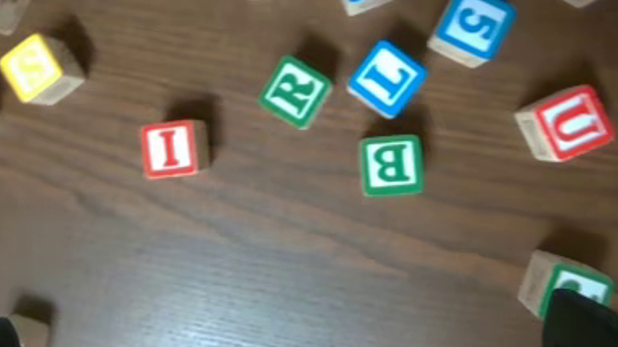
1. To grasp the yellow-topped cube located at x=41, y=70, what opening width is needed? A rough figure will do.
39 mm
